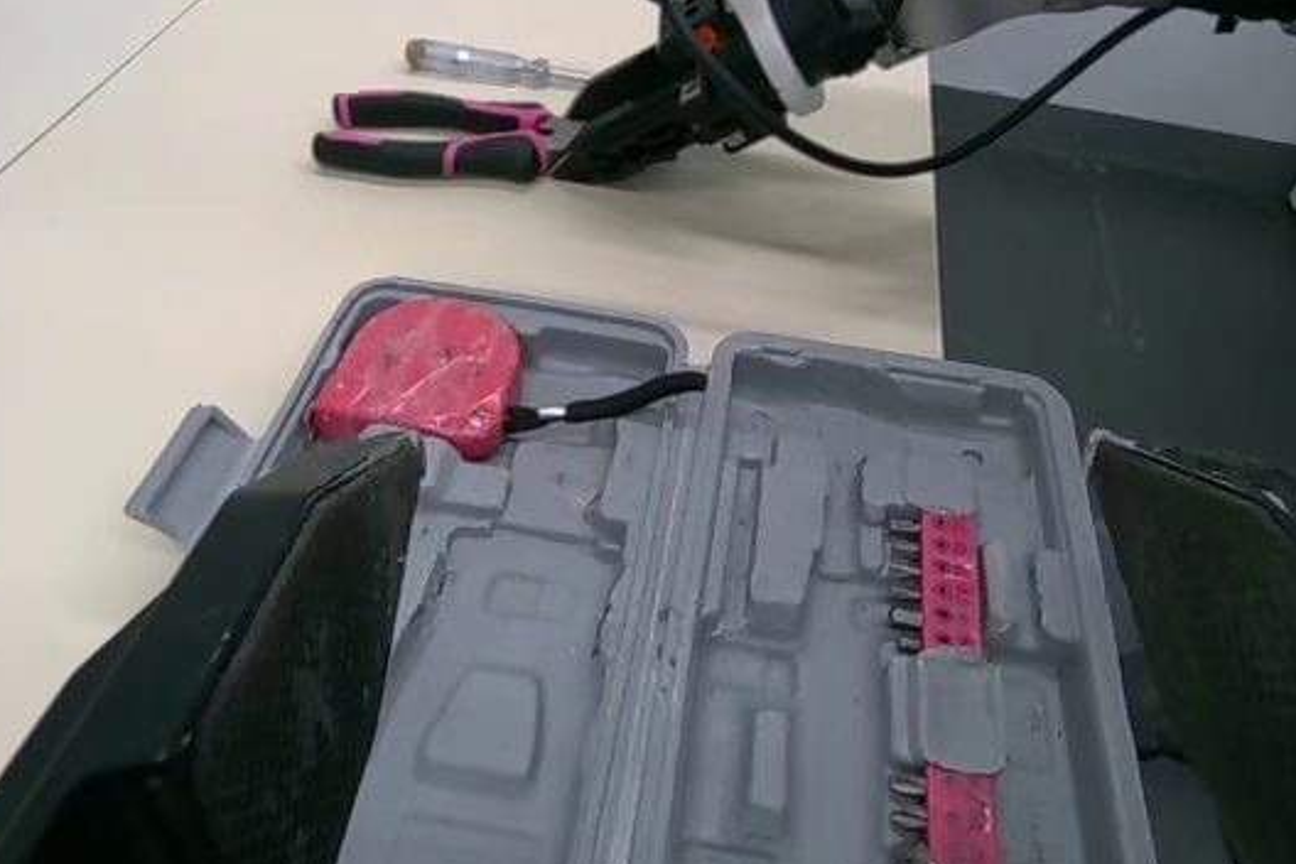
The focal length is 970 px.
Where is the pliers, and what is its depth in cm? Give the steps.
Position in the image: (511, 141)
Edges: (328, 131), (568, 141)
Size in the image = √((568 - 328)² + (141 - 131)²) = 240 px
Actual size ≈ 10.4 cm
Distance = focal length × actual size / size in the image = 970 × 10.4 / 240 = 42.0 cm
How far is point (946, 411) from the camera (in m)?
0.326
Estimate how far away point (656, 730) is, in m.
0.233
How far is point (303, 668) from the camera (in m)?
0.068
